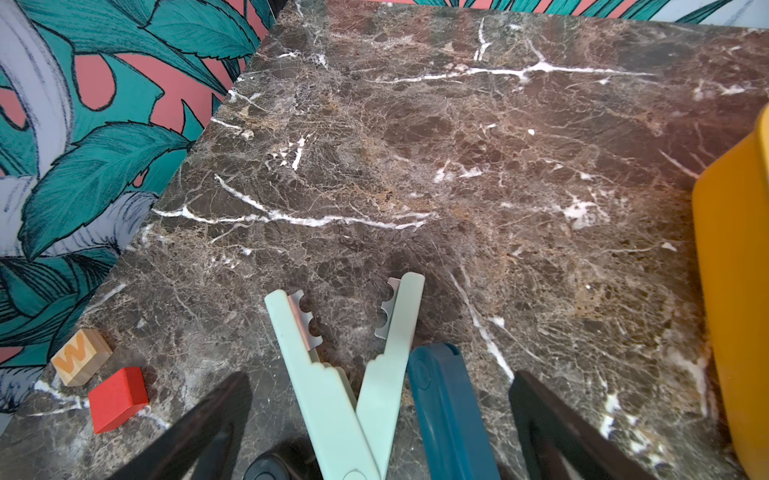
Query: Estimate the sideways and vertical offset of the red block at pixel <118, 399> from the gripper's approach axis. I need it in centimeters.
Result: You'd move 19 cm to the left and 11 cm down.
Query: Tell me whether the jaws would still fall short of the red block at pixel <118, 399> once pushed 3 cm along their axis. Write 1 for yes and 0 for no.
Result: 1
